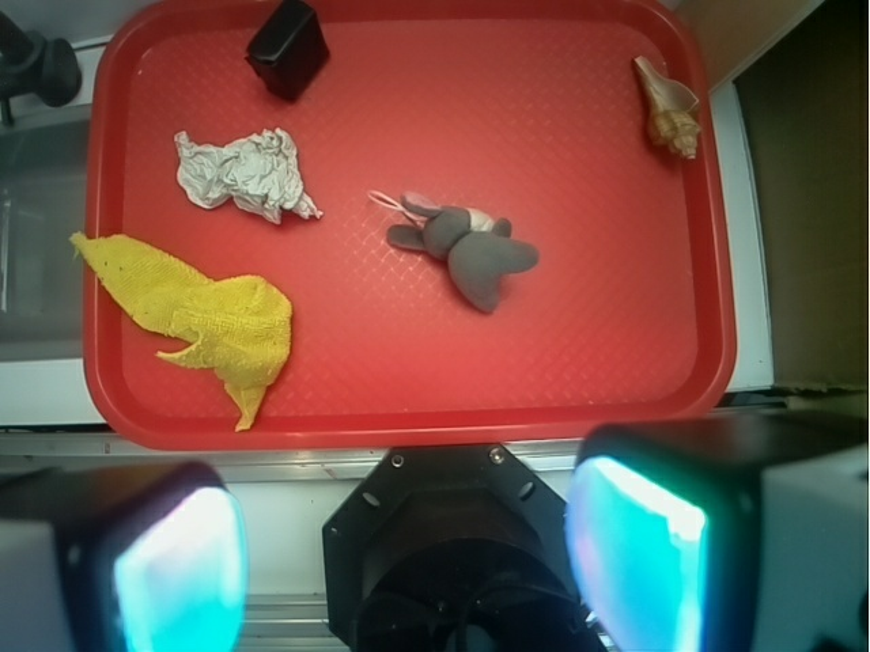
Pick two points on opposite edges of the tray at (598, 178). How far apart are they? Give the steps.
Real size ≈ 40.8 cm
Edges: (86, 225), (725, 225)
Size in the image = 725 − 86 = 639 px
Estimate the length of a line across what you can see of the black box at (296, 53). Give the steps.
Real size ≈ 4.4 cm
Edges: (262, 26), (318, 71)
Size in the image = √((318 − 262)² + (71 − 26)²) = 72 px
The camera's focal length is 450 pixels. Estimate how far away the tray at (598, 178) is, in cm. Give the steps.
Depth = focal length × real size ÷ size in the image = 450 × 40.8 ÷ 639 = 28.7 cm
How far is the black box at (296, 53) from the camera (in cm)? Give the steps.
Depth = focal length × real size ÷ size in the image = 450 × 4.4 ÷ 72 = 27.5 cm
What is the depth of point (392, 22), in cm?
29.3
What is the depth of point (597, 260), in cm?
28.7
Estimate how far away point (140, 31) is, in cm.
28.1
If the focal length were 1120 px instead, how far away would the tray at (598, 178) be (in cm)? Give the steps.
Depth = focal length × real size ÷ size in the image = 1120 × 40.8 ÷ 639 = 71.5 cm
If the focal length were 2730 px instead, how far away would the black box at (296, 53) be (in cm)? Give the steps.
Depth = focal length × real size ÷ size in the image = 2730 × 4.4 ÷ 72 = 166.8 cm
